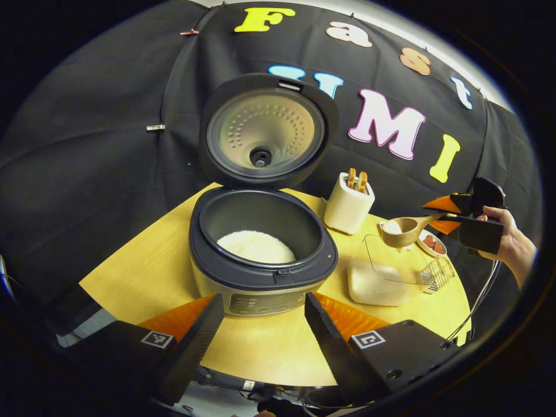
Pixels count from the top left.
The scene depth at the white toaster at x=348, y=202 is 21.3 inches.
Of pixel x=355, y=322 and pixel x=347, y=263, the one farther from the camera is pixel x=347, y=263.
In camera coordinates, pixel x=309, y=251 has a depth of 12.5 inches.
Behind pixel x=241, y=215, at a greater camera distance, sits pixel x=353, y=230, by 8.1 inches.
The scene depth at pixel x=145, y=257 is 12.2 inches.
The estimated distance from pixel x=347, y=263 to the white toaster at x=348, y=202 is 8.1 inches.
Pixel x=339, y=314 sits 4.0 inches from the camera.
